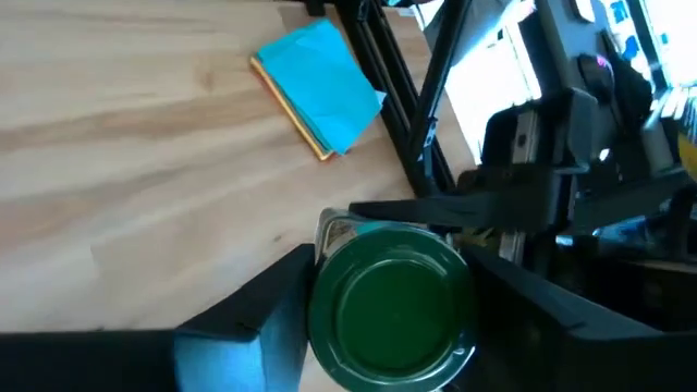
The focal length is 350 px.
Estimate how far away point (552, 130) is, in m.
0.170
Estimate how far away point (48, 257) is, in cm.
22.3
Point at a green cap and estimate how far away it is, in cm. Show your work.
Pixel: (393, 294)
Opposite edges: (309, 308), (473, 308)
Apparent span = 473 - 309 = 164 px
Actual span ≈ 4.1 cm
Distance from the camera = focal length × actual span / apparent span = 350 × 4.1 / 164 = 8.7 cm
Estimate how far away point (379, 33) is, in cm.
48.8
